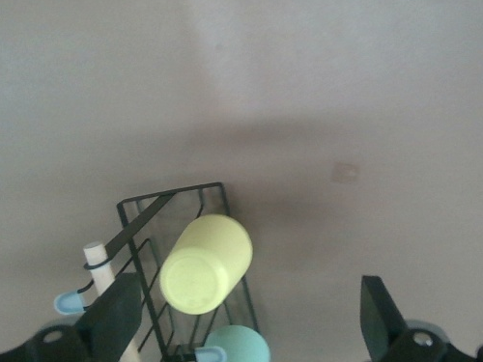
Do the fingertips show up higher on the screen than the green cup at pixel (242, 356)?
yes
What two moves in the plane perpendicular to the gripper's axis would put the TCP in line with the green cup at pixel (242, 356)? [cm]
2.2 centimetres left, then 16.7 centimetres down
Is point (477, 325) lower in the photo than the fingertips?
yes
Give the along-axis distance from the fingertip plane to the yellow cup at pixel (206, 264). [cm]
13.4 centimetres
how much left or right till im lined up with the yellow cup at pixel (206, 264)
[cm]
4.7 centimetres left
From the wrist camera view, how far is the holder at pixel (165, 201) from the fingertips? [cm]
27.2 centimetres
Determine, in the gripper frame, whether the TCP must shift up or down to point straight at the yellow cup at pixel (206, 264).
down
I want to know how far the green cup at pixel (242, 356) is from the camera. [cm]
36.2 centimetres
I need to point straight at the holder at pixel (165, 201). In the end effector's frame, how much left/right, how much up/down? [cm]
11.1 centimetres left, then 2.8 centimetres down
